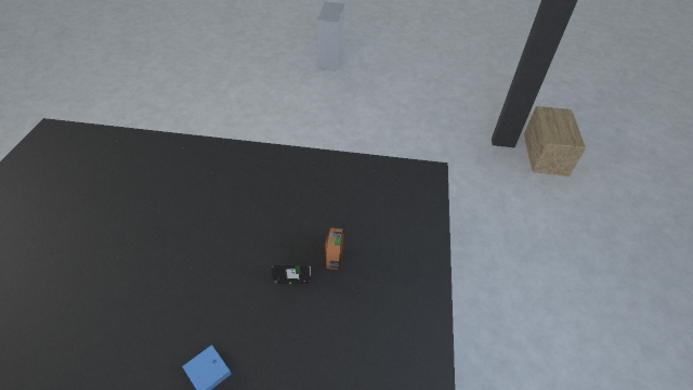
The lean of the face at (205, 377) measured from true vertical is 90°.
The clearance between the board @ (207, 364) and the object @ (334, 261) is 256 millimetres.
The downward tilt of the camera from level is 48°.
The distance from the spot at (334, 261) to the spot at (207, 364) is 295 millimetres.
